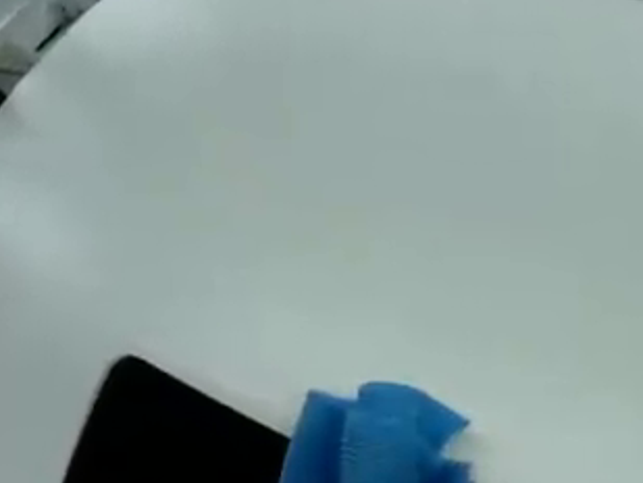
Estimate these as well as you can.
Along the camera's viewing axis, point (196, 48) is 325 millimetres out.
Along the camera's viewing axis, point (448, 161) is 186 millimetres out.
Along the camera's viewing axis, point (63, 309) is 220 millimetres out.
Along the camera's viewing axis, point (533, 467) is 113 millimetres out.
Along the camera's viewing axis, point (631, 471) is 100 millimetres out.
